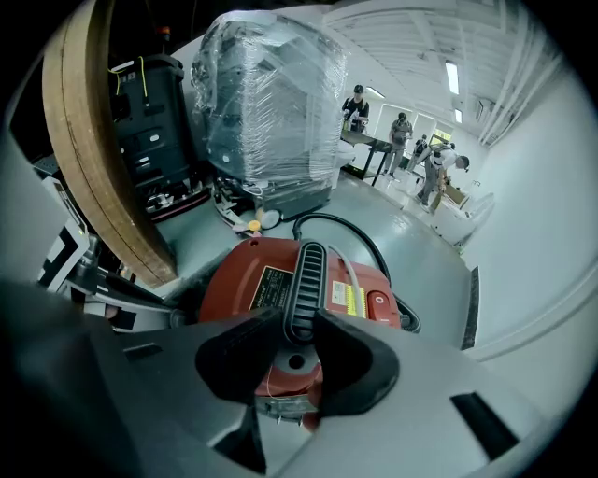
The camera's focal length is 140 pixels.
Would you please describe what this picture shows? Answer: A gripper with dark fingers is at the black handle of a red machine on a pale floor, with plastic-wrapped equipment behind it and several people around tables in the background of a white room.
Estimate the true distance between the spot at column 339, row 202 and the black ridged carry handle seen at column 304, row 272. Measure in mm. Return JSON. Answer: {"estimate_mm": 1139}
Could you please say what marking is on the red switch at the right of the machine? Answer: A white power-style marking
Relative to the camera, is the black ridged carry handle seen at column 304, row 272 farther off than the spot at column 391, row 183? Return JSON. Answer: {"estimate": false}
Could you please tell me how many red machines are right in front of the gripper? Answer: Just one
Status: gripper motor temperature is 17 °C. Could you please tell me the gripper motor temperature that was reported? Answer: The reported gripper motor temperature is 17 °C.
